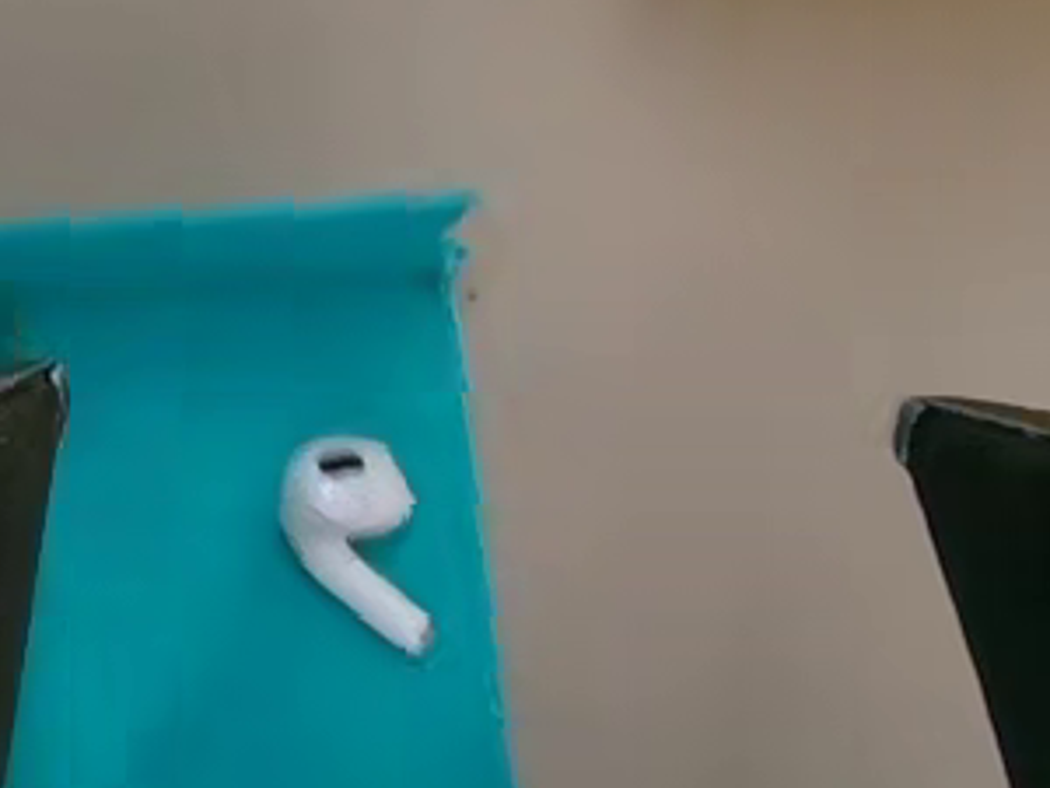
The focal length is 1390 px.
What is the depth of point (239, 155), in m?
0.199
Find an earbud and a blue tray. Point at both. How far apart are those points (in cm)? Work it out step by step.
Earbud: at (348, 492), depth ≈ 18.1 cm
Blue tray: at (215, 719), depth ≈ 18.0 cm
Difference in the image plane ≈ 3.4 cm
Depth difference = 18.1 - 18.0 = 0.1 cm
Total distance = √(difference in the image plane² + depth difference²) = √(3.4² + 0.1²) = 3.4 cm
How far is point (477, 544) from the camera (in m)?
0.189
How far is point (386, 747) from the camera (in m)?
0.181
